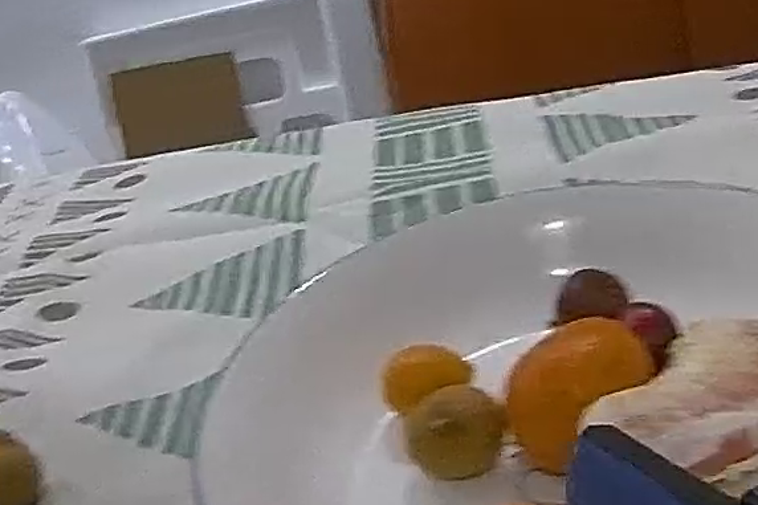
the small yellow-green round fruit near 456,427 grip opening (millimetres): 26
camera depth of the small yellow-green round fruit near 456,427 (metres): 0.249
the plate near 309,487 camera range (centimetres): 25.6
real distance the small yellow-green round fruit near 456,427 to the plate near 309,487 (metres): 0.042
